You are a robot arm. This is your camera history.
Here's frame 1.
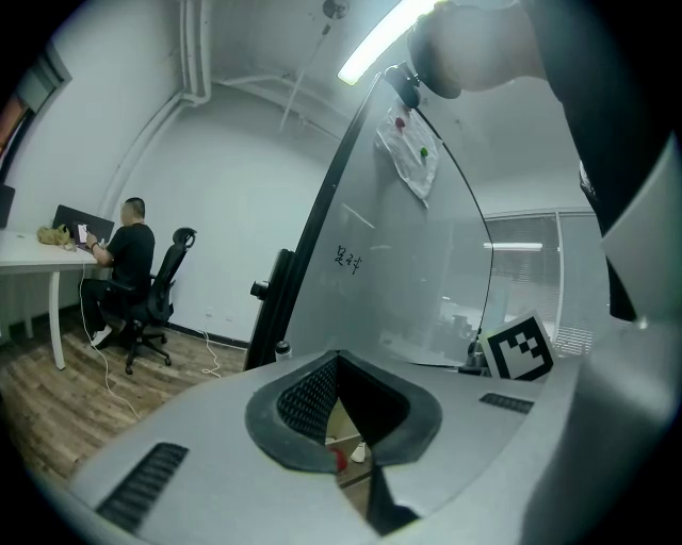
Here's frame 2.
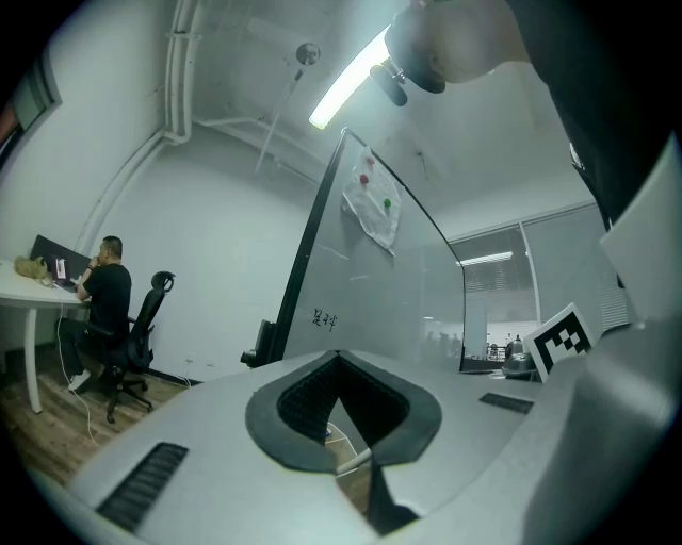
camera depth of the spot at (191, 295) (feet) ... 5
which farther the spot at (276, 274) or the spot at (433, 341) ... spot at (276, 274)
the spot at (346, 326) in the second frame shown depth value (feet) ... 1
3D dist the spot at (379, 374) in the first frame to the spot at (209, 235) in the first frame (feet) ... 7
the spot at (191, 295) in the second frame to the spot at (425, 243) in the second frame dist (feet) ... 7
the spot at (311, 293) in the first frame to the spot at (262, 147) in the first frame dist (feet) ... 8
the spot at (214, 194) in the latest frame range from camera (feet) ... 6
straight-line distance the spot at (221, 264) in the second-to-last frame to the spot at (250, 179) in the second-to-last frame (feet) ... 4
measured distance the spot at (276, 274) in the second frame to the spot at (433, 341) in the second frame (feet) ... 7
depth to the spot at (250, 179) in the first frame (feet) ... 6
